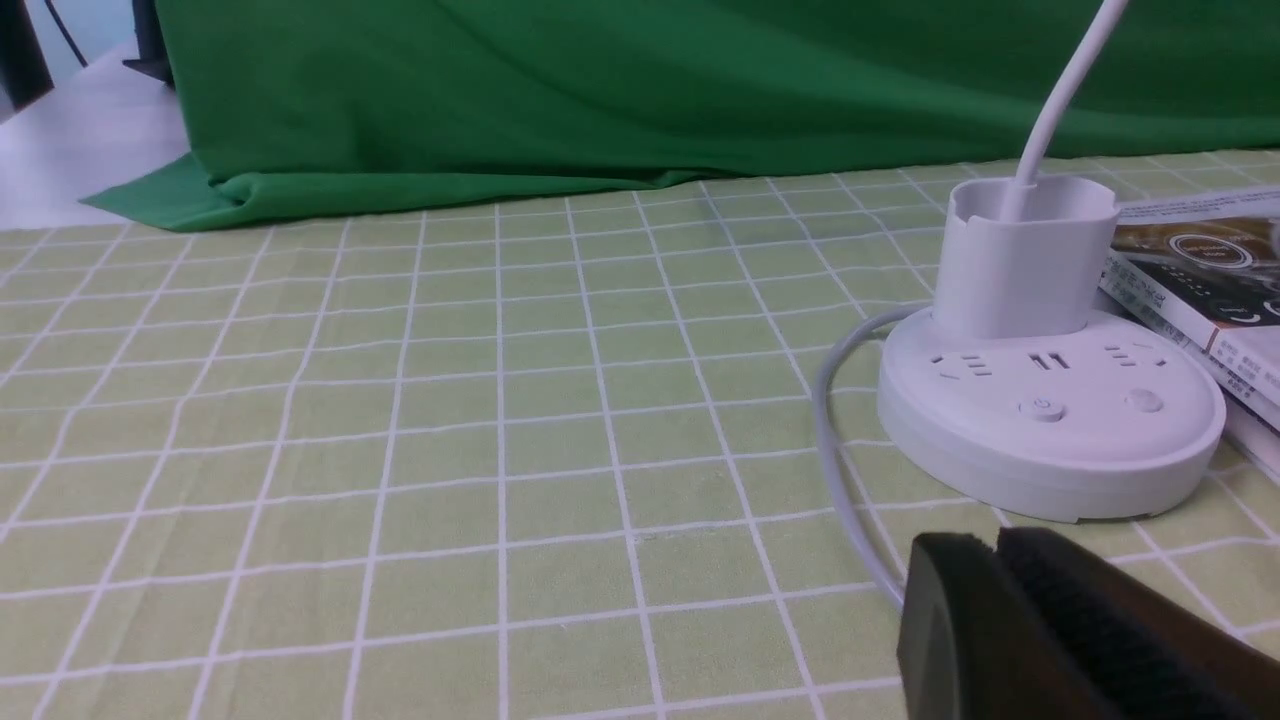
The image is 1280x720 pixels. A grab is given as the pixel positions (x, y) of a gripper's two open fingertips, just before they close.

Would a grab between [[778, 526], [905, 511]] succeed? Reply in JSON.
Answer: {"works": true}

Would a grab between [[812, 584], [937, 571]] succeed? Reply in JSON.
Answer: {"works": false, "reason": "off_balance"}

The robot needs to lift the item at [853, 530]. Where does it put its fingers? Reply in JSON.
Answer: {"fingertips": [[797, 494], [869, 491]]}

